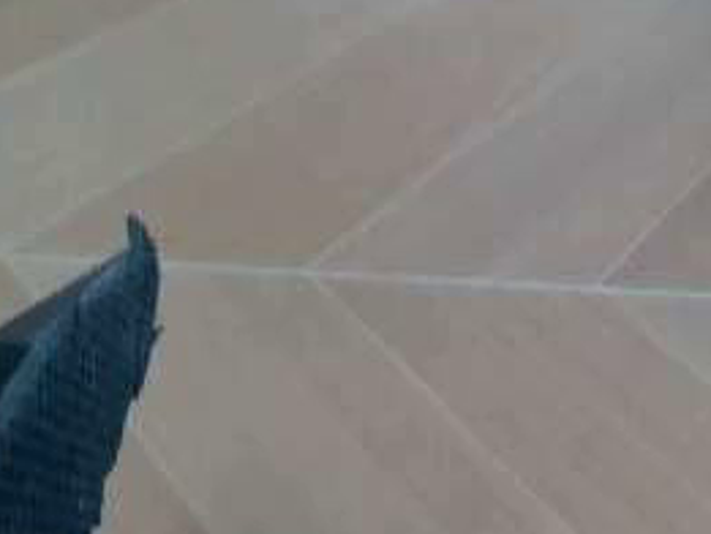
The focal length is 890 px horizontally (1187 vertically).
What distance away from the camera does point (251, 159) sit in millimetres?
662

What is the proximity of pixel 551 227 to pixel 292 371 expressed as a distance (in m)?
0.210

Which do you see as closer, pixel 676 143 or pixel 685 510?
pixel 685 510

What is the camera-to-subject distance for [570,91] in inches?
28.93

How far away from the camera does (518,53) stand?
76.6 cm

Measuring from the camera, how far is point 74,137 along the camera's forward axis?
67.3 centimetres

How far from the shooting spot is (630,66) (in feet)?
2.487

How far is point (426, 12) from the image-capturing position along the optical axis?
797mm

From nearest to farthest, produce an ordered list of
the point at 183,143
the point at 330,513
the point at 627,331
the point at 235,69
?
the point at 330,513, the point at 627,331, the point at 183,143, the point at 235,69

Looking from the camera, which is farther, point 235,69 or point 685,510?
point 235,69

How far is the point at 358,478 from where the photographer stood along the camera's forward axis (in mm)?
499

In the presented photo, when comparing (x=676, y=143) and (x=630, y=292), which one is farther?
(x=676, y=143)

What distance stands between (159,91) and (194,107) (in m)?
0.033

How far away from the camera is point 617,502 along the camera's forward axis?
19.37 inches

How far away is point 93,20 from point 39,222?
0.662ft

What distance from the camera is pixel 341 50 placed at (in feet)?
2.475

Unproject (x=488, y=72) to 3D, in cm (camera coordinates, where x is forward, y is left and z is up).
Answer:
(74.5, -11.5, 12.4)

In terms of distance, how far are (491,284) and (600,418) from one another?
10.6 centimetres

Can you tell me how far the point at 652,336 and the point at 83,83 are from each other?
1.498 feet

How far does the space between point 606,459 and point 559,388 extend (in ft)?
0.152

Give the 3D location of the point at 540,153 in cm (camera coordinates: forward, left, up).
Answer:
(68.2, -14.6, 6.6)

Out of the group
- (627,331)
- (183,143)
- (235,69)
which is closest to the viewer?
(627,331)

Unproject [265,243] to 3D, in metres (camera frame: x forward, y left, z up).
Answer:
(0.609, 0.059, 0.012)
